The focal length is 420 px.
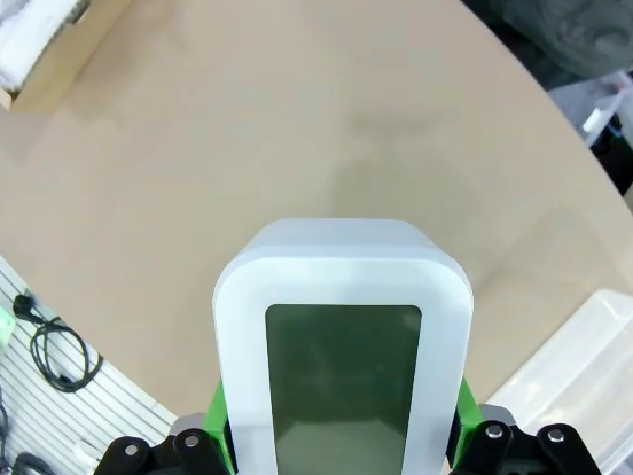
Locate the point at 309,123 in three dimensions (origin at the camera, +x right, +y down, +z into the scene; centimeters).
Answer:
(-0.8, -11.7, 42.0)

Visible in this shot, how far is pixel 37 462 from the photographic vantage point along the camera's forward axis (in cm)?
65.7

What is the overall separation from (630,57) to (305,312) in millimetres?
561

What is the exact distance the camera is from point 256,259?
0.314 feet

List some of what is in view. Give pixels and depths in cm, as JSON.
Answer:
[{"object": "clock", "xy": [343, 366], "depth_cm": 10.2}]

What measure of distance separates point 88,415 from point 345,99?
0.697 m

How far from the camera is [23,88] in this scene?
1.086 feet

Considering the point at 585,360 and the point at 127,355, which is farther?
the point at 127,355

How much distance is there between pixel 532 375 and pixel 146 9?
0.618 metres

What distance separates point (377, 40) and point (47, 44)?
342 mm

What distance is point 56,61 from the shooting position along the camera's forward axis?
35.1 centimetres

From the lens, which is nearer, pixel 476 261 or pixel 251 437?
pixel 251 437

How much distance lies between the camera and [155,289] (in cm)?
45.6

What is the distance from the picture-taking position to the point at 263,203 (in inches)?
17.19

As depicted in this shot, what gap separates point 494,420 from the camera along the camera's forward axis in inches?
3.86

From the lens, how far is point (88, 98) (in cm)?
41.2

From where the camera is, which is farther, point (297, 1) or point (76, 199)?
point (76, 199)

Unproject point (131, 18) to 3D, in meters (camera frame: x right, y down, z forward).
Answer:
(-0.210, -0.248, 0.394)
